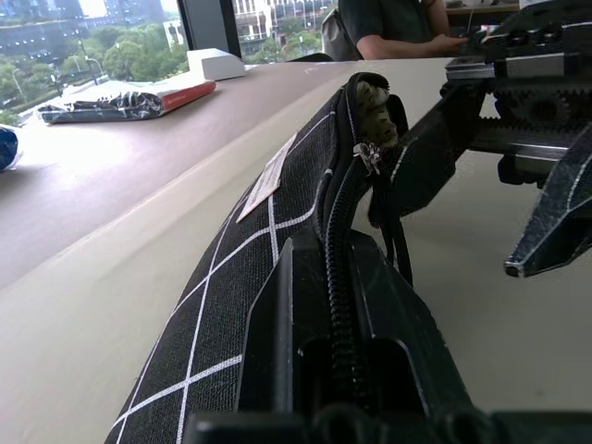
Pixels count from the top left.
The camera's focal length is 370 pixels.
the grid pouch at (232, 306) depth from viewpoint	10.8 centimeters.
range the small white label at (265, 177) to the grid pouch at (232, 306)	5.4 centimeters.
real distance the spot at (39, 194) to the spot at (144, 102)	19.6 centimeters.
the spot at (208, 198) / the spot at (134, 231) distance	5.9 centimeters.
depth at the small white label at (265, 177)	14.1 centimeters.
